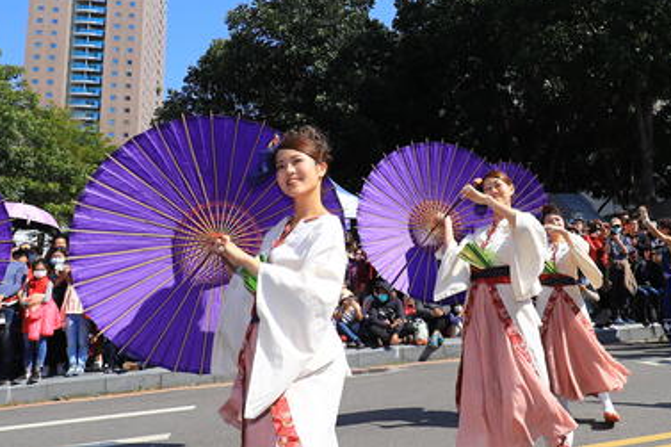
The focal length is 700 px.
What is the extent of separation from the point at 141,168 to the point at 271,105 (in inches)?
821

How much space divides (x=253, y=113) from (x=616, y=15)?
1302cm

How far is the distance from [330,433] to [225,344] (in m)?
0.68

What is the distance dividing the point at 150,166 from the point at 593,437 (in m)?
3.47

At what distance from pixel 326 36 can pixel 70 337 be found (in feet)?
53.2

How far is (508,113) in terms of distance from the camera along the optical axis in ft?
73.9

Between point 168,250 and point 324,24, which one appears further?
point 324,24

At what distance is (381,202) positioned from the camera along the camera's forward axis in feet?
16.3

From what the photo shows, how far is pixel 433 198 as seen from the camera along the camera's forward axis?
5.00 meters

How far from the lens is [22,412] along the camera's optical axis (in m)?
7.82

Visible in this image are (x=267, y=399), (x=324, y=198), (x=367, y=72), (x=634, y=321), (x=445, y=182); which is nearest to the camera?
(x=267, y=399)

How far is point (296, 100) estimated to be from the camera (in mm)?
23516

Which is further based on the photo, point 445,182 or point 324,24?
point 324,24

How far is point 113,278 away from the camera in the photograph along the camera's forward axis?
3412 millimetres

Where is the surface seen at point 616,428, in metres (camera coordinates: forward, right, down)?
(4.95, 2.07, 1.51)

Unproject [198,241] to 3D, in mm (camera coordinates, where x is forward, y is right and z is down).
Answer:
(3481, -639, 79)

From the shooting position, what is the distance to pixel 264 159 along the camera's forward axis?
124 inches

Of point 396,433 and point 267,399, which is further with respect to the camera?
point 396,433

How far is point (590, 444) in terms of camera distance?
15.0 feet

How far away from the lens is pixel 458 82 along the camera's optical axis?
73.0 feet

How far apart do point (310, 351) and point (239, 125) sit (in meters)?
1.29

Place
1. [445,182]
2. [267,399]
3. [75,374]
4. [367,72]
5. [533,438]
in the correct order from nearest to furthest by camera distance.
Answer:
1. [267,399]
2. [533,438]
3. [445,182]
4. [75,374]
5. [367,72]

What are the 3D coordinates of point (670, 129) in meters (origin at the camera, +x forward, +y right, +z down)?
(21.10, 10.80, -3.05)
